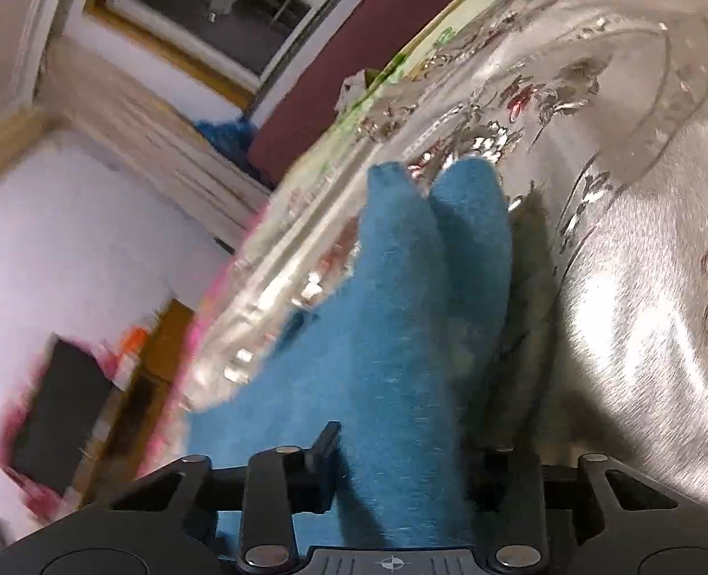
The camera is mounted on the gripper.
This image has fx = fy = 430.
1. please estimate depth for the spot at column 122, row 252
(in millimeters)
Close to 2196 mm.
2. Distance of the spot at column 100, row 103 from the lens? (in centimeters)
It's about 214.9 cm away.
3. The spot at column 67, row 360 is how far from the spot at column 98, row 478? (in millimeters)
About 644 mm.
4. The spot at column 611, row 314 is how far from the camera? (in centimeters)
I'd say 13.0 cm.
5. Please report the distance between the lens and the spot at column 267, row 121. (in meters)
2.225 m.
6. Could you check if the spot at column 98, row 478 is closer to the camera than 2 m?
yes
